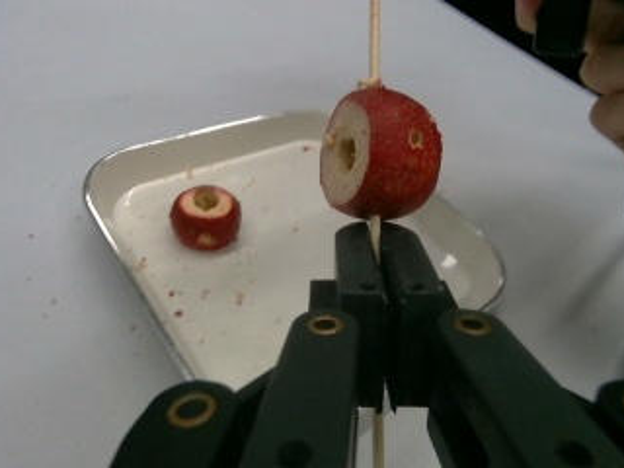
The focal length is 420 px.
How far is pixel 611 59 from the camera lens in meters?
0.140

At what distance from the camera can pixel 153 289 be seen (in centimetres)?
16.5

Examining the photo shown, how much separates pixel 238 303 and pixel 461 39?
422 millimetres

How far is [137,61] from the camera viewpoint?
0.280 m

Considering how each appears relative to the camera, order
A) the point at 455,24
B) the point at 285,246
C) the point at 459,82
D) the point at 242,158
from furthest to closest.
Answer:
the point at 455,24, the point at 459,82, the point at 242,158, the point at 285,246

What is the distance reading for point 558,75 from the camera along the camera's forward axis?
45.1 cm

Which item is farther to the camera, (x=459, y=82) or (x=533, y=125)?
(x=459, y=82)

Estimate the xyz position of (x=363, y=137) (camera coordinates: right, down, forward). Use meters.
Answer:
(0.009, -0.017, 0.076)

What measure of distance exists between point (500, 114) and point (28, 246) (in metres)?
0.343

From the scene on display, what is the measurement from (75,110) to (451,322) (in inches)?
9.43

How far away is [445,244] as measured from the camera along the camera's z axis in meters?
0.218

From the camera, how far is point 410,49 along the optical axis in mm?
402

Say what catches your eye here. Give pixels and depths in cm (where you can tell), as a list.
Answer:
- thin wooden skewer (373, 39)
- white tray (236, 301): 17.1 cm
- red cored fruit (383, 149): 7.3 cm

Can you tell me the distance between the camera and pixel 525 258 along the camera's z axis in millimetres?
232

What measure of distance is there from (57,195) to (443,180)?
0.212 meters

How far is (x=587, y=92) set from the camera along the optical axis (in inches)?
17.21

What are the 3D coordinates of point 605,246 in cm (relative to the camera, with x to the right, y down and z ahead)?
(18.3, 0.8, 25.5)

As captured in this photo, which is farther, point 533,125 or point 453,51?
point 453,51
